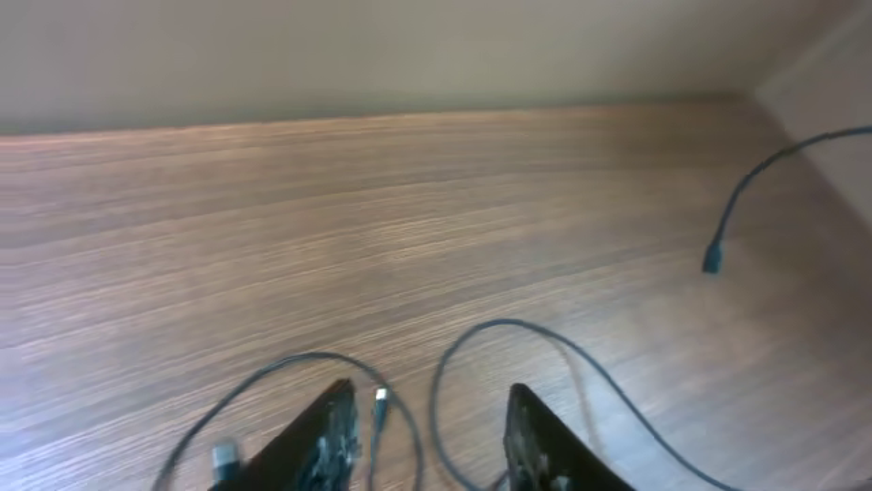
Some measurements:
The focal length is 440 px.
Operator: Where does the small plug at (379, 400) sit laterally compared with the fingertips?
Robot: Close to 0.044 m to the left.
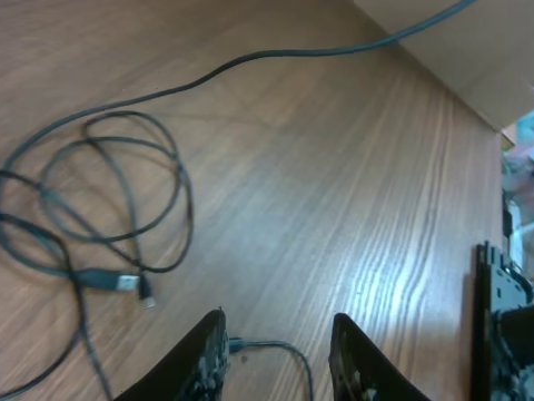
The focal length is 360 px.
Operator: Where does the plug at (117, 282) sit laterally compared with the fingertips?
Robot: Close to 0.128 m to the left.
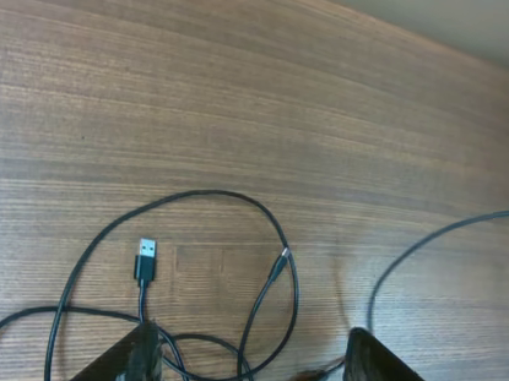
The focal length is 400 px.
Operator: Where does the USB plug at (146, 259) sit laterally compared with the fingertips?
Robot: Close to 0.079 m to the left.
